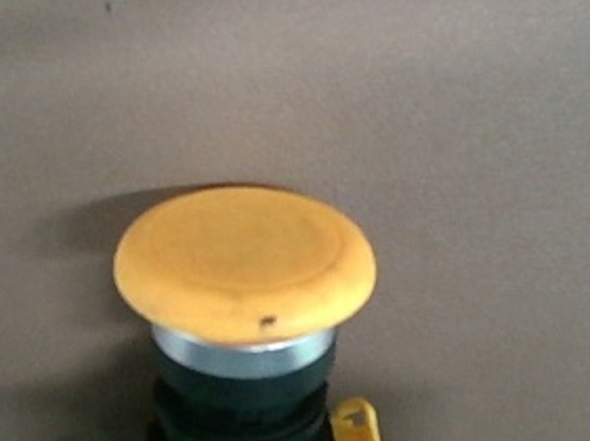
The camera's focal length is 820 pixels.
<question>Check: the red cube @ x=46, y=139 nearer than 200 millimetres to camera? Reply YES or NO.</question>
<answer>The camera can't see the red cube from here.</answer>
